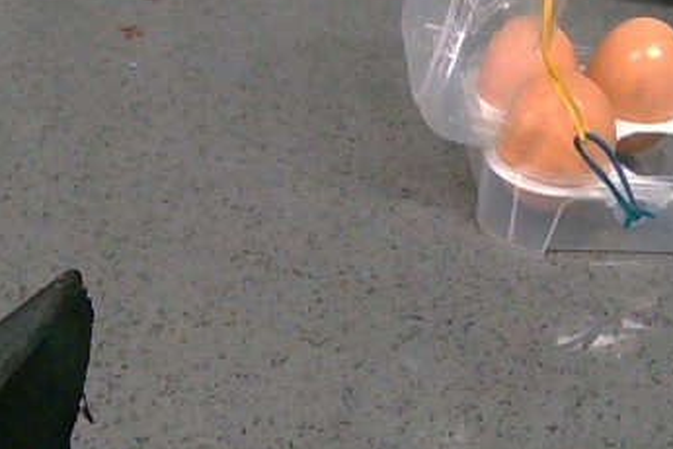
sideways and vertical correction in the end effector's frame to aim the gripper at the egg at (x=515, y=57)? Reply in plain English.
To center the egg at (x=515, y=57) on the tool axis, the gripper moves 5.3cm to the right and 4.1cm down.
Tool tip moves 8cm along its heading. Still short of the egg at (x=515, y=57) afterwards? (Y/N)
Y.
